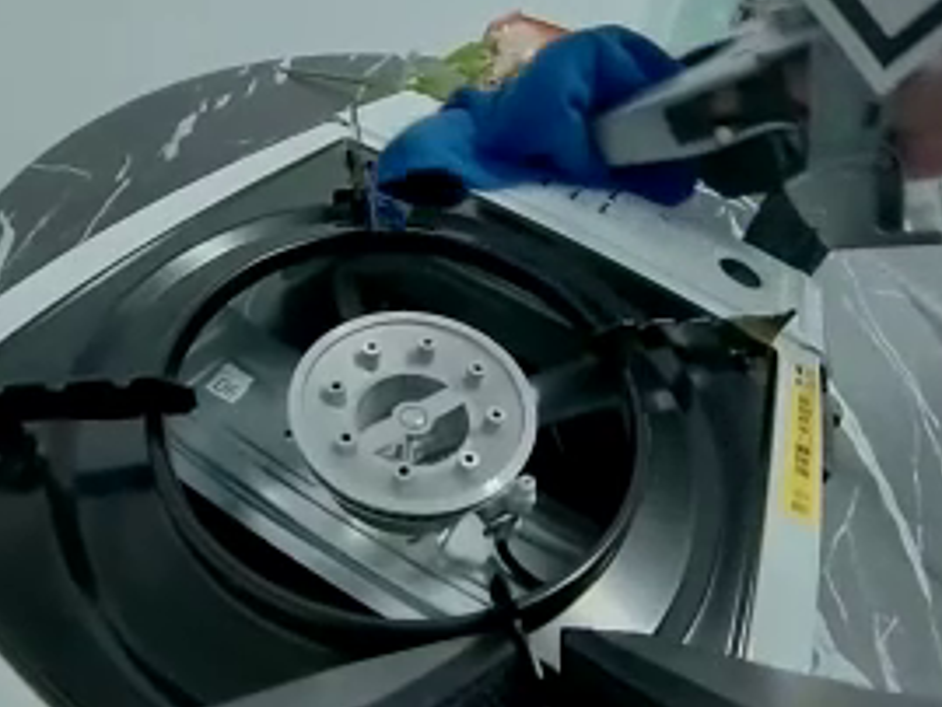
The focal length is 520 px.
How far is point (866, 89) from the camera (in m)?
0.165
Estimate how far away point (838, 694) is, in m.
0.068
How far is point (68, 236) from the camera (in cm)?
25.4
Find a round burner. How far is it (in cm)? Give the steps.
Position in the image: (407, 414)
Endpoints: (288, 420), (537, 420)
Size in the image = 537 − 288 = 249 px
Physical size ≈ 6.7 cm
Distance = focal length × physical size ÷ size in the image = 520 × 6.7 ÷ 249 = 14.0 cm
